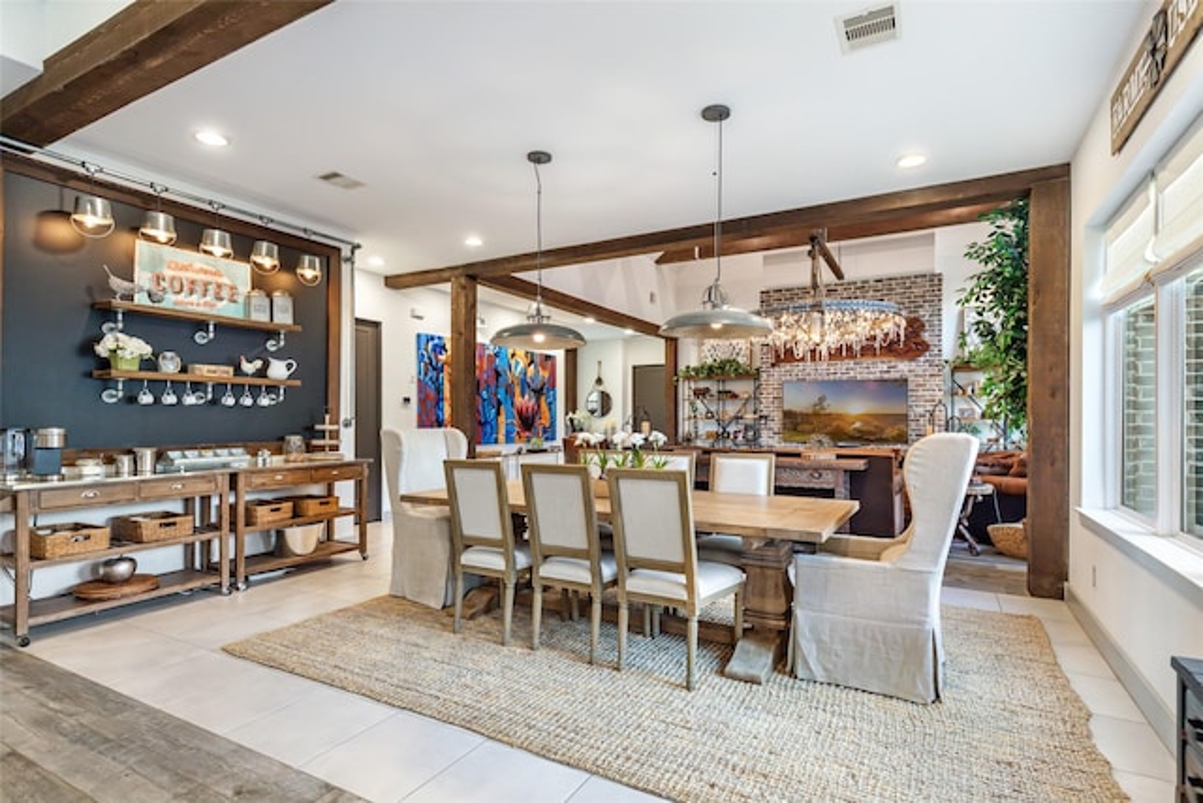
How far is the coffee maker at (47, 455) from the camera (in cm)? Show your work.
Endpoints: (47, 427), (47, 477)
Real span ≈ 27.9 cm
Span in pixels = 477 − 427 = 50 px
Focal length ≈ 630 px
Distance from the camera = focal length × real span ÷ span in pixels = 630 × 27.9 ÷ 50 = 351.5 cm
